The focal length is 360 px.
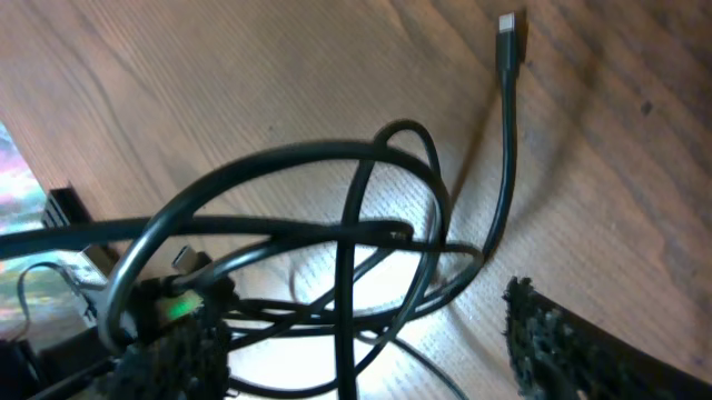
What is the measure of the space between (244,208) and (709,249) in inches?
10.97

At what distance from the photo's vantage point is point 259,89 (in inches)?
10.41

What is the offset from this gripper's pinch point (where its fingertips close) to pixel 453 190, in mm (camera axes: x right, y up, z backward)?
(58, 39, -111)

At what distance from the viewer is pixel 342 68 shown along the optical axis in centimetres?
22.9

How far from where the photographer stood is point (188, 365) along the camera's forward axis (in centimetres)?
8.0

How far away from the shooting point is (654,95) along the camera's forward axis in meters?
0.15

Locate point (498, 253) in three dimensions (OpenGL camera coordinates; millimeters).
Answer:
(81, -31, -199)

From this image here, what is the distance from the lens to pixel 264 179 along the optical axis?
277 mm

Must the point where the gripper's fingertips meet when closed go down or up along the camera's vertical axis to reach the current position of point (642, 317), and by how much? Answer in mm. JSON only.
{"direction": "down", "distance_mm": 22}

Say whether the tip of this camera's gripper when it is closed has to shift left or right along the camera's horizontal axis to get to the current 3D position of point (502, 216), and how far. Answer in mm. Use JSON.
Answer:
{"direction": "right", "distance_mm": 80}

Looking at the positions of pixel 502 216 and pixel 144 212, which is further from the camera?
pixel 144 212

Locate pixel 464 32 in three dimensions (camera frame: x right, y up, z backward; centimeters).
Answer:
(5.9, 8.7, -18.9)

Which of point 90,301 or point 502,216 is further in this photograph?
point 90,301

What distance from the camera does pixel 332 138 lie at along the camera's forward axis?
24.0 cm

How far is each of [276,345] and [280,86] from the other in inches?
8.18

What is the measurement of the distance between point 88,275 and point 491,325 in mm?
418

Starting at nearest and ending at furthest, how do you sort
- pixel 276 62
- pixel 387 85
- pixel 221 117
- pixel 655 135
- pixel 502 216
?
pixel 655 135
pixel 502 216
pixel 387 85
pixel 276 62
pixel 221 117

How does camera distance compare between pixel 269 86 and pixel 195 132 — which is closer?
pixel 269 86

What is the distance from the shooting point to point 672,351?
0.17m

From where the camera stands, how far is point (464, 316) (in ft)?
0.70

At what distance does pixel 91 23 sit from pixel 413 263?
393 mm

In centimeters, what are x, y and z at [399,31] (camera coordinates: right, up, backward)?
(2.7, 9.5, -20.6)

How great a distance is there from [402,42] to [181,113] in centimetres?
20.7

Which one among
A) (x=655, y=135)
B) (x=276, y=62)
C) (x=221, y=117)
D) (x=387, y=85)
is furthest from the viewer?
(x=221, y=117)

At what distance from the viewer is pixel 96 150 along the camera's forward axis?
0.40 meters

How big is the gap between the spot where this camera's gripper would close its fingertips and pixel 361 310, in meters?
0.16

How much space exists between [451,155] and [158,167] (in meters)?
0.28
